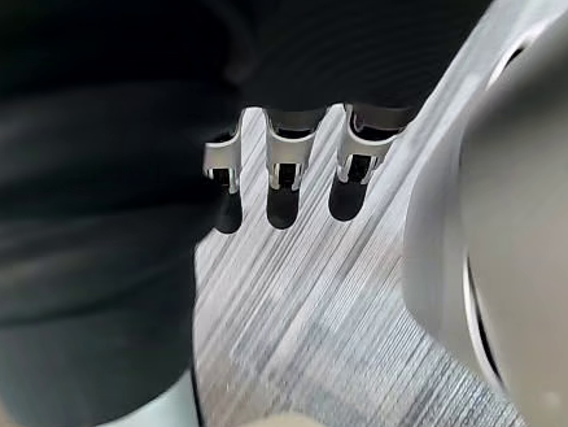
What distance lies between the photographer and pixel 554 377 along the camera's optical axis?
4.76 inches

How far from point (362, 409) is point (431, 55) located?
551mm

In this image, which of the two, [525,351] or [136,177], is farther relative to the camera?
[525,351]

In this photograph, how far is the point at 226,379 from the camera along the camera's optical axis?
1.982ft

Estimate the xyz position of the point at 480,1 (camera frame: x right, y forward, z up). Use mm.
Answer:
(34, 76, 37)

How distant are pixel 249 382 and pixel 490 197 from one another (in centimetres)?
54.7

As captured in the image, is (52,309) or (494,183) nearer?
(52,309)

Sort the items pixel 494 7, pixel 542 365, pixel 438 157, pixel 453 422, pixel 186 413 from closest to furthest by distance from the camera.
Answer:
1. pixel 186 413
2. pixel 542 365
3. pixel 438 157
4. pixel 453 422
5. pixel 494 7

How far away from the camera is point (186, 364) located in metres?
0.063

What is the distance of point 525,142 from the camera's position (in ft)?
0.391

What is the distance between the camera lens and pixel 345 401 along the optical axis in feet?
1.791

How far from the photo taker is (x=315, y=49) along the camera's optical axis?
77 millimetres

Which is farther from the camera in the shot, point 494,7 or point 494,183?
point 494,7

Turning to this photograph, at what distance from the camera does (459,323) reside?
153 millimetres

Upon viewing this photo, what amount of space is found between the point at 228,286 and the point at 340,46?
0.594 meters

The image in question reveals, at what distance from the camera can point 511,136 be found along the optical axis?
12.3cm

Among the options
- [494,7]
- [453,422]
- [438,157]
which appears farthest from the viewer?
[494,7]

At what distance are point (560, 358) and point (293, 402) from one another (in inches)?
20.13

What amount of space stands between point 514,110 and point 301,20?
83 mm

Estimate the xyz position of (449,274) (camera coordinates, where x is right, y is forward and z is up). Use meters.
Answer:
(0.063, 0.154, -0.024)

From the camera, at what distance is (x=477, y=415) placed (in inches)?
19.63

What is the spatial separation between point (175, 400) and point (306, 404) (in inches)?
22.09

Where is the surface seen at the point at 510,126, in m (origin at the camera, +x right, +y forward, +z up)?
(0.066, 0.124, 0.025)
